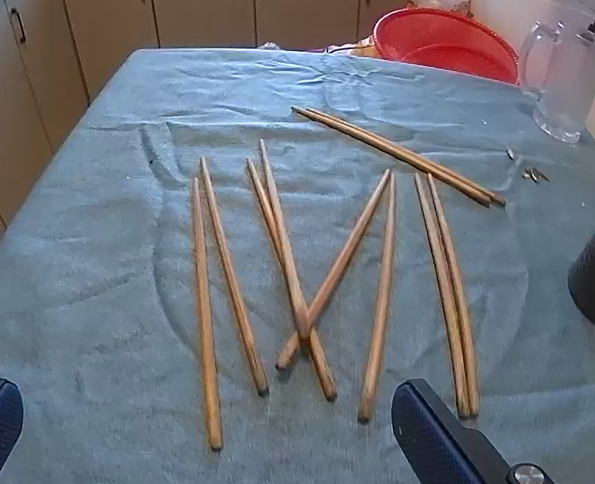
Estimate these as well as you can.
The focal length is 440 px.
**Question:** How far from the camera would you say point (512, 104) is?
**Answer:** roughly 563 millimetres

**Question:** Where in the image do you see the red basin, and how far from the camera (in millimeters)? Not visible? Then just say "skip".
**Answer:** (443, 42), 955 millimetres

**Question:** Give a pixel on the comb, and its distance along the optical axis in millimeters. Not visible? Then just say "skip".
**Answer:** skip

**Question:** dist point (531, 96) to point (28, 380)?
**Answer:** roughly 729 millimetres

